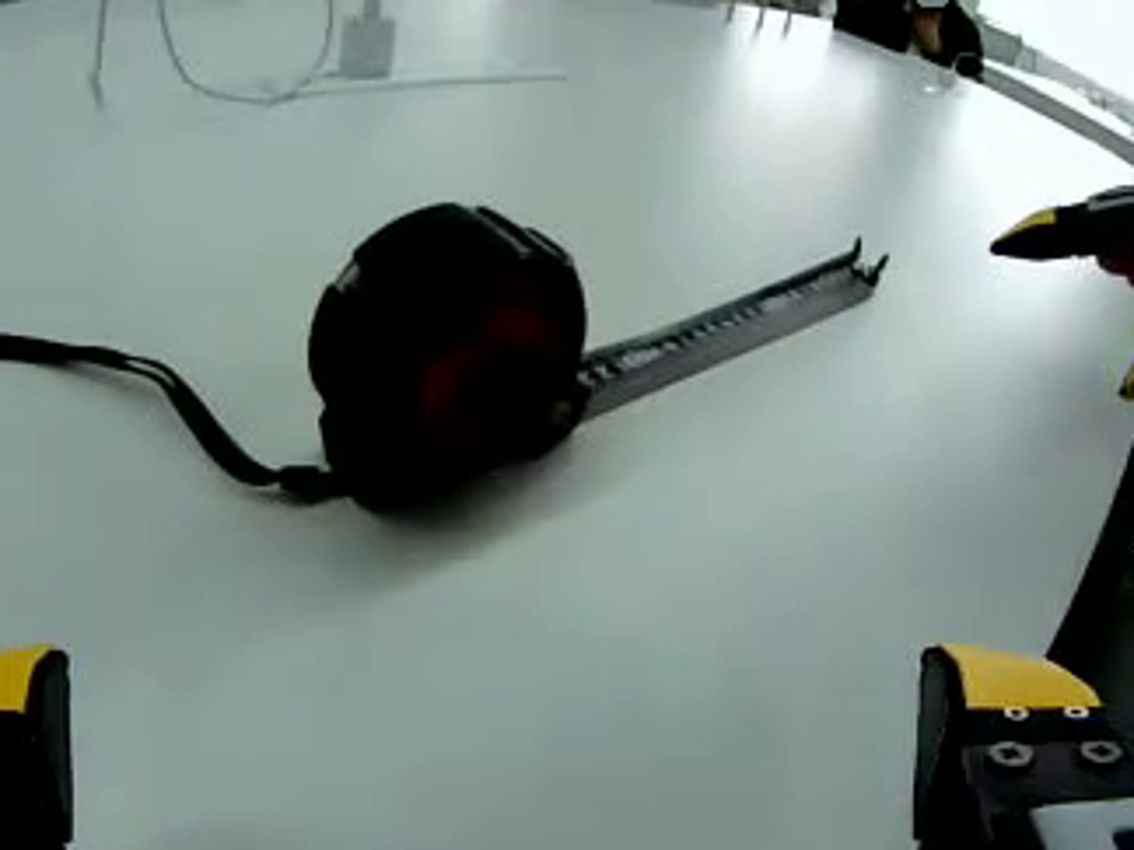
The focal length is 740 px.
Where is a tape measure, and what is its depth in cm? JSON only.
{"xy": [449, 362], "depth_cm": 19.5}
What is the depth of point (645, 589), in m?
0.223
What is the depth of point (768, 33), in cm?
138.8
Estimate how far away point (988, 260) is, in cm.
53.4
